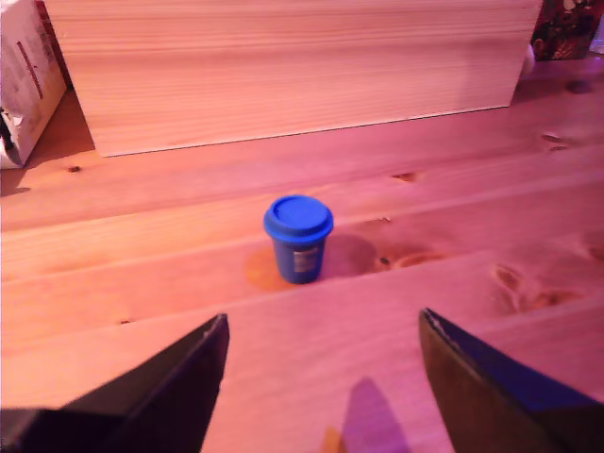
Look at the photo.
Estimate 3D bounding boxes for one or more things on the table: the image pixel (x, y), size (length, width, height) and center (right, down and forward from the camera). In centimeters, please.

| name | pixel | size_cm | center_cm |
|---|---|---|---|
| blue cup | [298, 226] | [3.2, 3.1, 4.2] | [-0.1, 1.0, 23.1] |

